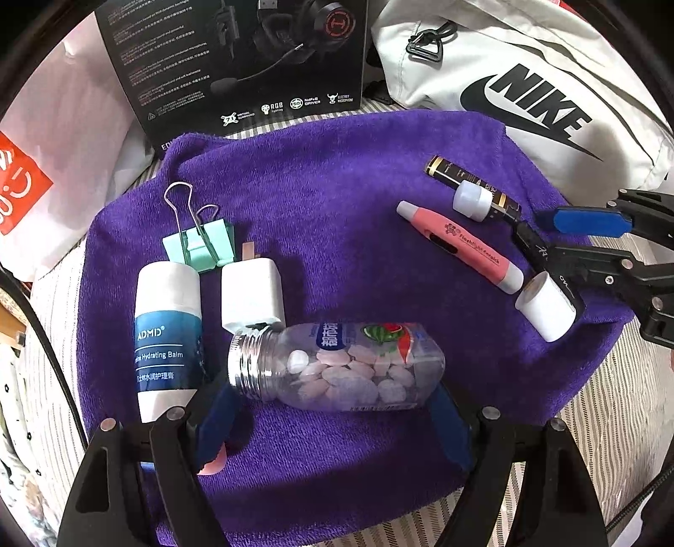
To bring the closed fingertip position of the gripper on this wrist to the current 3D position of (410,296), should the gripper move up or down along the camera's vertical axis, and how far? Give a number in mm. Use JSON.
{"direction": "up", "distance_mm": 32}

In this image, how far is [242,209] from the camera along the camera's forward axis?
0.515ft

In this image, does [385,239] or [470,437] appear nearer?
[470,437]

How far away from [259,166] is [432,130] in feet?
0.442

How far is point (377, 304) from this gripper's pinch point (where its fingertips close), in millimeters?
37

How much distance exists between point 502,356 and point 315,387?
0.350ft

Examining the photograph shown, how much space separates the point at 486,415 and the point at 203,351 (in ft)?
0.401

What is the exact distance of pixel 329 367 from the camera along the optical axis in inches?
3.42

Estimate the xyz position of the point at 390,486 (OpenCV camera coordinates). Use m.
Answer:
(0.028, 0.093, 0.096)

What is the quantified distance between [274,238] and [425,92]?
0.653ft

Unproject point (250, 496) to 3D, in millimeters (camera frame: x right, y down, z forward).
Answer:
(-40, 101, 93)

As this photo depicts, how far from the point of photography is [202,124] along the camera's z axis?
0.586ft

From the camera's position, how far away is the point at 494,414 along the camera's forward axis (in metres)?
0.068

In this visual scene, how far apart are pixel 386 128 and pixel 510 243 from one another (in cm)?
12.0

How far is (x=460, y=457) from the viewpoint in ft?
0.204

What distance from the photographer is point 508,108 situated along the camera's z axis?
141mm

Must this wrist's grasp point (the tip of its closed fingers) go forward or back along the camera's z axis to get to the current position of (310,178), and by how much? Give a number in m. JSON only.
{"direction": "forward", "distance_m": 0.034}

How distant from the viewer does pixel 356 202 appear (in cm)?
15.8

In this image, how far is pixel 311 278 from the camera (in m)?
0.138

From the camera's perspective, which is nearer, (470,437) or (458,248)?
(470,437)

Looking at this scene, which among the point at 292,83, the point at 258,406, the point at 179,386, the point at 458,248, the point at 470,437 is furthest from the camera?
the point at 292,83

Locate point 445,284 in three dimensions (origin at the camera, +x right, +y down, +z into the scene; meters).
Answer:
(0.064, -0.004, 0.137)

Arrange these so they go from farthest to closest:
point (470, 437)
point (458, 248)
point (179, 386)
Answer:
point (458, 248)
point (179, 386)
point (470, 437)

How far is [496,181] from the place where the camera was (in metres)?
0.165

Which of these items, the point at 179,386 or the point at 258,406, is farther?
the point at 258,406

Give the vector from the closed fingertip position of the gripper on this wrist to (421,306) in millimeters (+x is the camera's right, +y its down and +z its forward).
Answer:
(48, -27, 1)

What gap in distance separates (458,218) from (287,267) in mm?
115
